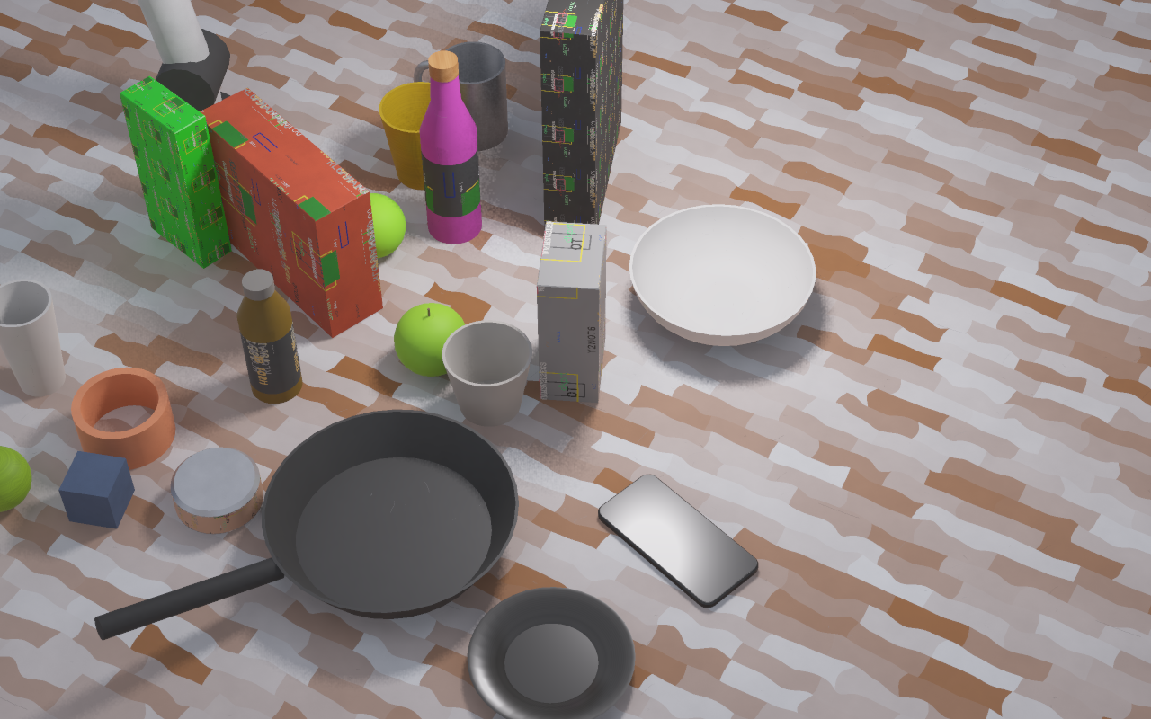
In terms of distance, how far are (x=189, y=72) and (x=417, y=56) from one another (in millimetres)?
321

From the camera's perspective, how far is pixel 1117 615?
67.13 inches

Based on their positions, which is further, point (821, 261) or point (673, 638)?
point (821, 261)

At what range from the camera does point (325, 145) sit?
2151 mm

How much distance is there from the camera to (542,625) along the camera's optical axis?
5.564 feet

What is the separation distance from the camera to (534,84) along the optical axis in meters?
2.223

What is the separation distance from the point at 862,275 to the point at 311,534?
2.166 ft

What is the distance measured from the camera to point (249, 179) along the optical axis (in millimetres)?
1900

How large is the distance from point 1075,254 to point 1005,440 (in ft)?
0.946

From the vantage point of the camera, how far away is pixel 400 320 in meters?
1.883

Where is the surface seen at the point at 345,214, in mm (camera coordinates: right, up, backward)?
(-228, 144, -1844)

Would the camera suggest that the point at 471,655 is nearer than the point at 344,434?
Yes

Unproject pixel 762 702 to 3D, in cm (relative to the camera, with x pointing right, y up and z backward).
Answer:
(16.6, -30.3, -164.4)

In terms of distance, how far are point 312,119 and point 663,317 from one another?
55.1cm

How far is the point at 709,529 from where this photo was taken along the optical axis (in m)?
1.763

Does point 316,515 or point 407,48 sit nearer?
point 316,515

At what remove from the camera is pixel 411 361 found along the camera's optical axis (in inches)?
73.62

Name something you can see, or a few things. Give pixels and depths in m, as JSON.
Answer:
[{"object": "cup", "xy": [31, 336], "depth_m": 1.818}]
